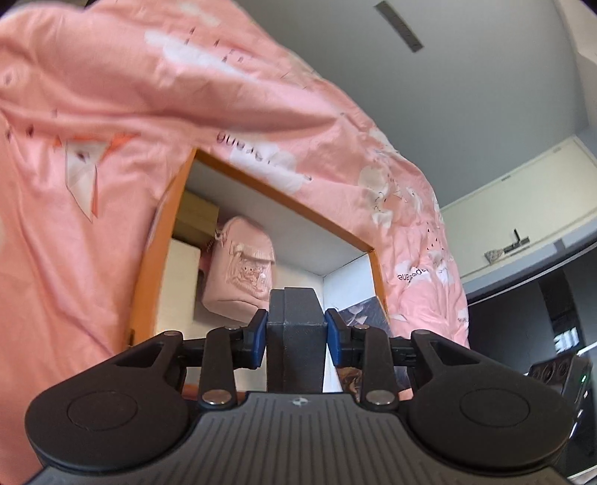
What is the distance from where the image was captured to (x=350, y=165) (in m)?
0.56

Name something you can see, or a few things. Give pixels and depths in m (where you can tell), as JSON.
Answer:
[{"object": "pink pouch", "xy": [239, 272], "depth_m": 0.291}, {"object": "plain dark grey box", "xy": [295, 328], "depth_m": 0.129}, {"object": "orange box", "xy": [299, 209], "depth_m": 0.336}, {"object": "dark printed box", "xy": [366, 313]}, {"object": "tan carton", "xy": [194, 216], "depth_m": 0.282}]

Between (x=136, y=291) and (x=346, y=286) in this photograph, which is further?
(x=346, y=286)

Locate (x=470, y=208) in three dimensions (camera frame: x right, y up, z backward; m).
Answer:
(1.625, 0.382, -2.250)

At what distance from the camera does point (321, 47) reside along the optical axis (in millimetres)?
1467

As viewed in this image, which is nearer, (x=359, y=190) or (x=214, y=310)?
(x=214, y=310)

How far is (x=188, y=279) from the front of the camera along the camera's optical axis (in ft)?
0.91

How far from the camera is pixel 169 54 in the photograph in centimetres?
30.5

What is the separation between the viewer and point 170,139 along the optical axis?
1.078ft

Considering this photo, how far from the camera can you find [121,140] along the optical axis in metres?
0.27

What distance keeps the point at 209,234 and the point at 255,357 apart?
8.33 inches

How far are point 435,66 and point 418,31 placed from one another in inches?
11.60

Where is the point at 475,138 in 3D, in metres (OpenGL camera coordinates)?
(1.478, 0.921, -1.849)

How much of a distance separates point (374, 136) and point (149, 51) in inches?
37.47

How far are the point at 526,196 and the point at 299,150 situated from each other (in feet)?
8.00

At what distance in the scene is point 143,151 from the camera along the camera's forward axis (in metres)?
0.29

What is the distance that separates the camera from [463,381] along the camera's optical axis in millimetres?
59

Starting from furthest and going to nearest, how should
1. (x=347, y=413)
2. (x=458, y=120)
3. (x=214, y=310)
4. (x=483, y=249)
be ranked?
(x=483, y=249) > (x=458, y=120) > (x=214, y=310) > (x=347, y=413)
